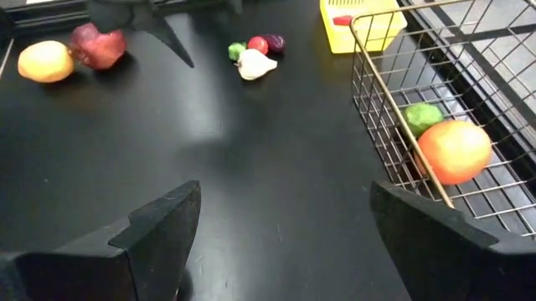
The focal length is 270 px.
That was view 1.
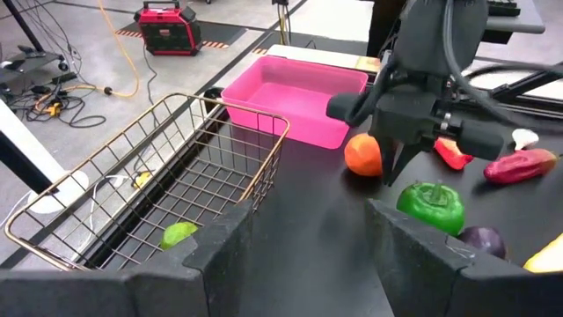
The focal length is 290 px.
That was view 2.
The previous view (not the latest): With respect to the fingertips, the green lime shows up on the right side of the frame.
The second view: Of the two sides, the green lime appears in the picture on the left.
